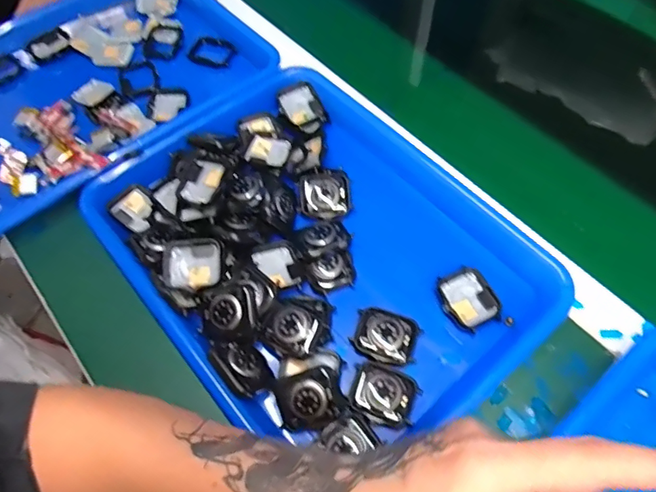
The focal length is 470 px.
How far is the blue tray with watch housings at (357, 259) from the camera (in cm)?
38.1
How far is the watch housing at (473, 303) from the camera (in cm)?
35.6
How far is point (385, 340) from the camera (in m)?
0.34
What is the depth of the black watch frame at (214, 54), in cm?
51.1
